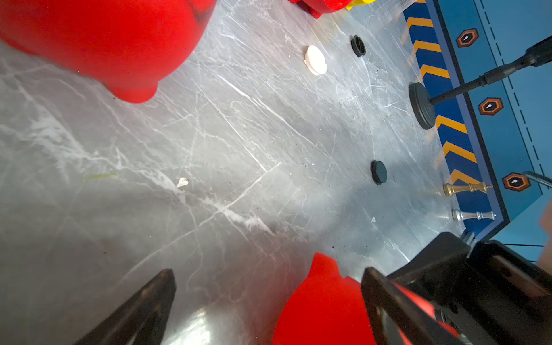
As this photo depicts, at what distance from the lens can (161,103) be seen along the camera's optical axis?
5.30 inches

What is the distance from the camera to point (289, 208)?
0.183 metres

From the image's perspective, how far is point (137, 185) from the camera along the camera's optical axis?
117 millimetres

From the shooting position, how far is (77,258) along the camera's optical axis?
97mm

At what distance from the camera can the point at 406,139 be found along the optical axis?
1.315 feet

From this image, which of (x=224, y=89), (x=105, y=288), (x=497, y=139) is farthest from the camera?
(x=497, y=139)

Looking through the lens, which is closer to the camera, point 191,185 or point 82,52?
point 82,52

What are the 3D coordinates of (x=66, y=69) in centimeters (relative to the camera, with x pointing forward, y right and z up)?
(10.9, -11.5, 5.3)

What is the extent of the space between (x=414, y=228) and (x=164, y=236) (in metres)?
0.390

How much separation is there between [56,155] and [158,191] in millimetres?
50

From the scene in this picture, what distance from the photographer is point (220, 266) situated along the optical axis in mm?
136

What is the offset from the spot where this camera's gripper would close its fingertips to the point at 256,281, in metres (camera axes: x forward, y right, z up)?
(0.055, -0.010, -0.031)

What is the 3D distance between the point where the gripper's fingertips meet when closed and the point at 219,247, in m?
0.056

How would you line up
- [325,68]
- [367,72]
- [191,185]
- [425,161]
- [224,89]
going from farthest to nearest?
[425,161] > [367,72] > [325,68] > [224,89] > [191,185]

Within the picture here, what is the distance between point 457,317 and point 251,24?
0.311m

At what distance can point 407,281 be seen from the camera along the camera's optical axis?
0.477 ft

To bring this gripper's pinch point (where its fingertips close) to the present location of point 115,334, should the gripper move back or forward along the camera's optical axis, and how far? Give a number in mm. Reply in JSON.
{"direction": "back", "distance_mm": 37}

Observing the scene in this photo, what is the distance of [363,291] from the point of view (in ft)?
0.316

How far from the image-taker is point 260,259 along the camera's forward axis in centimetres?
15.5

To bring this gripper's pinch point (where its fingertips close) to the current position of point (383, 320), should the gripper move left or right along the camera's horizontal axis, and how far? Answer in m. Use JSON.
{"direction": "right", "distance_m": 0.049}

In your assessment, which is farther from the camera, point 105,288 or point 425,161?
point 425,161

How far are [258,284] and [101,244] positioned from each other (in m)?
0.105

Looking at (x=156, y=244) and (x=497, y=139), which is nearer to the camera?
(x=156, y=244)

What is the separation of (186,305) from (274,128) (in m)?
0.148

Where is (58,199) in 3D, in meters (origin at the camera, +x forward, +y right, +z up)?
(0.097, -0.106, -0.014)

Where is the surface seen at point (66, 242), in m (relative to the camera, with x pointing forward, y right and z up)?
(0.096, -0.101, -0.034)

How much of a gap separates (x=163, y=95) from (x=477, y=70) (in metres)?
0.809
